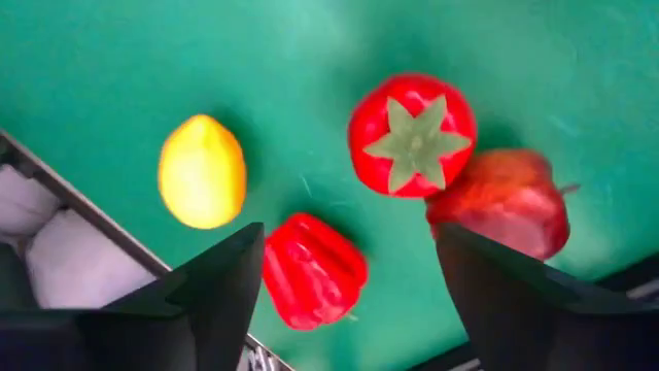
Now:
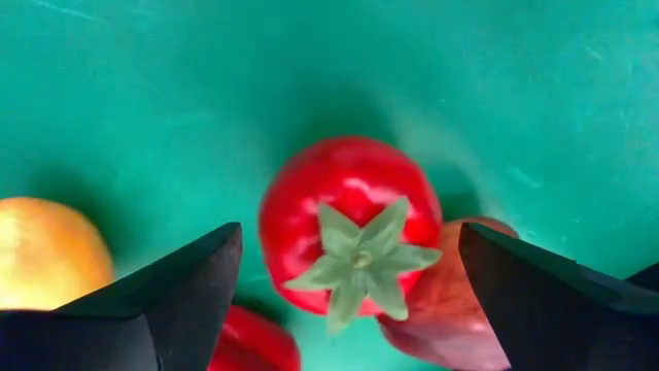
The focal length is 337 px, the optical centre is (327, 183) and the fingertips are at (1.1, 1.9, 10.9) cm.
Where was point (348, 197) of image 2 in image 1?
[408, 102]
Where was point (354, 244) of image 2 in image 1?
[410, 130]
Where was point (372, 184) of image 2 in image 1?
[424, 96]
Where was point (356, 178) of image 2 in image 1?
[414, 91]
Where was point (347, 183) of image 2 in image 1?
[408, 94]
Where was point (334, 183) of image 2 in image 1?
[399, 93]
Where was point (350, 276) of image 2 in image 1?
[407, 153]
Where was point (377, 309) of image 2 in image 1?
[425, 185]
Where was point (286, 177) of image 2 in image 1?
[369, 98]
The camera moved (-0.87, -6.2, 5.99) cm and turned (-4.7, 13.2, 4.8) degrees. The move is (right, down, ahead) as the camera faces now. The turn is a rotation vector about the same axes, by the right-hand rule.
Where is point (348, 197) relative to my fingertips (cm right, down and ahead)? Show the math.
Same point in image 1: (408, 102)
Lens distortion: small
With the camera's turn undone = (408, 102) rotated by (4.7, -13.2, -4.8) degrees = (322, 71)
Parallax in y = 71 - 197 = -126 px
Pixels from centre = 71 - 183 = -112 px
Depth = (focal length * move down - pixels from centre * move ahead) / parallax = (337 * (-6.2) - (-112) * 5.99) / (-126) = (-2089.4 - (-670.88)) / (-126) = -1418.52 / (-126) = 11.3 cm
Right of the camera = (x - centre x) * depth / focal length = (348 - 327) * 11.3 / 337 = 0.7 cm
Down from the camera = (y - centre y) * depth / focal length = (197 - 183) * 11.3 / 337 = 0.5 cm
Offset = (right, down, depth) - fingertips = (0.7, 0.5, 11.3) - (1.1, 1.9, 10.9) = (-0.4, -1.4, 0.4) cm
If I closed now, would that point be between the fingertips? maybe
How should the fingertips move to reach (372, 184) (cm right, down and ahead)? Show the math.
Same point in image 1: (424, 96)
Lens distortion: small
With the camera's turn undone = (424, 96) rotated by (4.7, -13.2, -4.8) degrees = (337, 65)
Parallax in y = 65 - 184 = -119 px
Pixels from centre = 65 - 183 = -118 px
Depth = (focal length * move down - pixels from centre * move ahead) / parallax = (337 * (-6.2) - (-118) * 5.99) / (-119) = (-2089.4 - (-706.82)) / (-119) = -1382.58 / (-119) = 11.6 cm
Right of the camera = (x - centre x) * depth / focal length = (372 - 327) * 11.6 / 337 = 1.5 cm
Down from the camera = (y - centre y) * depth / focal length = (184 - 183) * 11.6 / 337 = 0.0 cm
Offset = (right, down, depth) - fingertips = (1.5, 0.0, 11.6) - (1.1, 1.9, 10.9) = (0.4, -1.9, 0.7) cm
If I closed now, would that point be between the fingertips? maybe
